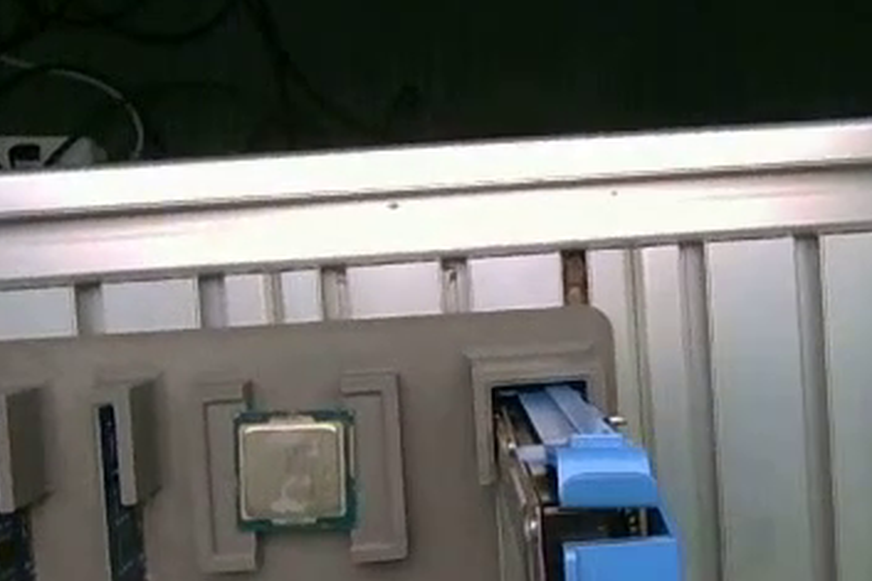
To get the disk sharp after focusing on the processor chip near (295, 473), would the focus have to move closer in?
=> yes
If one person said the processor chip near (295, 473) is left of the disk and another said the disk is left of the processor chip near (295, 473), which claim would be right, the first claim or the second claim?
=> the first claim
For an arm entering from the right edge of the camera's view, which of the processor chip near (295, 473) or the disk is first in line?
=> the disk
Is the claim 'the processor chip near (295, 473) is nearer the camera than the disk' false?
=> yes
